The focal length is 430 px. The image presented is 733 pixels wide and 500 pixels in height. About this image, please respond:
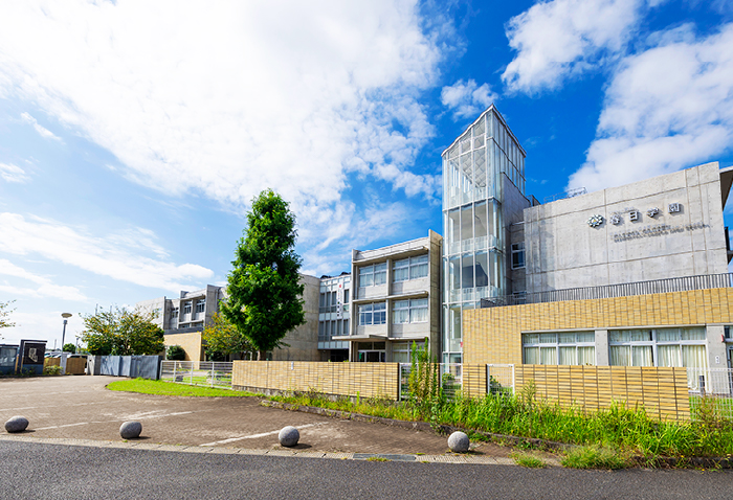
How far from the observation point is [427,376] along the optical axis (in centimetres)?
1154

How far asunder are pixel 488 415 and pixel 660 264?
1687cm

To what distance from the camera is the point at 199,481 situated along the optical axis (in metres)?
5.88

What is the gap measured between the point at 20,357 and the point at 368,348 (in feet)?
86.3

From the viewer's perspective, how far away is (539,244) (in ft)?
84.2

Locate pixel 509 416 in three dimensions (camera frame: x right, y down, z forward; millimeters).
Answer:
(3149, 3680, 9367)

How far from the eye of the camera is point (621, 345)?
17625mm

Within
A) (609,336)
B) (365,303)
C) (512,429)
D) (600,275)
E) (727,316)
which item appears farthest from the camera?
(365,303)

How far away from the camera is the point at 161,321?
176 ft

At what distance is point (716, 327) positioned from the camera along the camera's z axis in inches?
606

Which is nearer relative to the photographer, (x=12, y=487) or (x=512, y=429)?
(x=12, y=487)

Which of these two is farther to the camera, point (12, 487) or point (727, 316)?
point (727, 316)

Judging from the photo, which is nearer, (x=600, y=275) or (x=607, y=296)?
(x=607, y=296)

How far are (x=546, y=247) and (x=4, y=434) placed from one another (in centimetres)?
2496

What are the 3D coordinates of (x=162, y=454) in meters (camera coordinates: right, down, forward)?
(-3.55, 3.57, 7.41)

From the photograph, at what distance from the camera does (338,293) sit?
40438mm

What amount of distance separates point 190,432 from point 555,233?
22.3 meters

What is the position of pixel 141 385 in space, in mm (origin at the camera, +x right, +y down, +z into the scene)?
(-11846, 7152, 22422)

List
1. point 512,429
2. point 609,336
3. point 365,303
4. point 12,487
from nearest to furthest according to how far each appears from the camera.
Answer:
point 12,487
point 512,429
point 609,336
point 365,303

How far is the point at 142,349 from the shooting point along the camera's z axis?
3691cm

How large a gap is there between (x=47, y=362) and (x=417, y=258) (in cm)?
3491

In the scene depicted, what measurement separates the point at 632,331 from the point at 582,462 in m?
12.9

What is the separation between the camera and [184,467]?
6602mm
